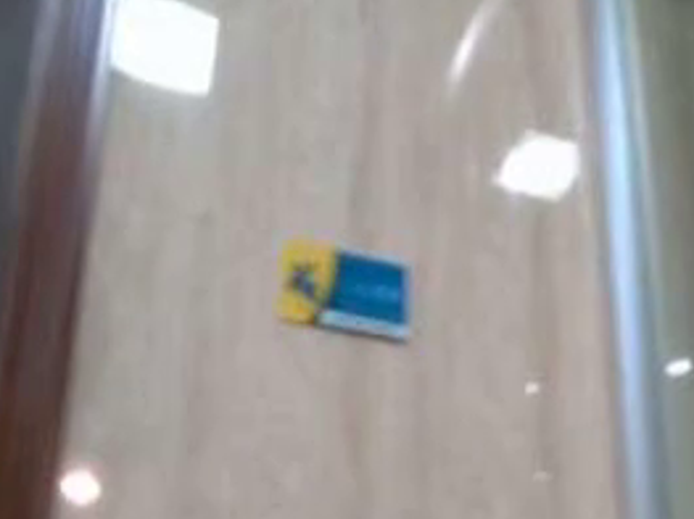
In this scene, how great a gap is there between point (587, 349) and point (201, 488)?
0.399 meters

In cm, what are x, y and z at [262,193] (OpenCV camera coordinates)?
(-7.2, -4.3, 83.0)

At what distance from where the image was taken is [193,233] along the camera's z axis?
799 millimetres

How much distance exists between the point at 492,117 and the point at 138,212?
1.211 ft

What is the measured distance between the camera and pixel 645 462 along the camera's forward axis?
31.96 inches

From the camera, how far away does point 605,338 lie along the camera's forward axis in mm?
883

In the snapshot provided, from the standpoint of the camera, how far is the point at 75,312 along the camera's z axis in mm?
736

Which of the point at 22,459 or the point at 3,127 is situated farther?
the point at 3,127

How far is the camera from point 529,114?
3.127ft

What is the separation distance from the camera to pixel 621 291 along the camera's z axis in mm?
886

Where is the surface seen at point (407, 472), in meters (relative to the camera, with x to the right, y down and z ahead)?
(0.055, 0.144, 0.772)

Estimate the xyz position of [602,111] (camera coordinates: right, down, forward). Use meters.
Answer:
(0.290, -0.128, 0.961)

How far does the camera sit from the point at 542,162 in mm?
935

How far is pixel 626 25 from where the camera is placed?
97.6 cm

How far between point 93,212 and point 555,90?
49.6 centimetres

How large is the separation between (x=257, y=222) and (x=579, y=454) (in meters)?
0.349

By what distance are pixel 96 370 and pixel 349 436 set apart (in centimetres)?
20.5

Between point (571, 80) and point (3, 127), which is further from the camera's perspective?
point (571, 80)

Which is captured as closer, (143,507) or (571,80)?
(143,507)

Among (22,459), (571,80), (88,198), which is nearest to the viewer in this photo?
(22,459)

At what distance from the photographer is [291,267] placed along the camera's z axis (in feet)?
2.663

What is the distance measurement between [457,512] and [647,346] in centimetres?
24.8

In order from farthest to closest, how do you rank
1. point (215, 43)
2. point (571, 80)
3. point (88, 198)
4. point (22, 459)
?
point (571, 80)
point (215, 43)
point (88, 198)
point (22, 459)
